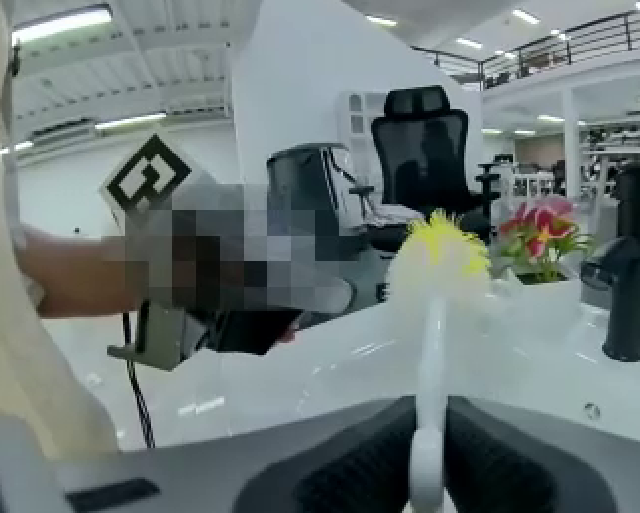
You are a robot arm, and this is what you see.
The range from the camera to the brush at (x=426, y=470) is 0.08 metres.
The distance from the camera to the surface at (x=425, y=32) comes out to 4.55 metres.
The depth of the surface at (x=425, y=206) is 1.44 metres.
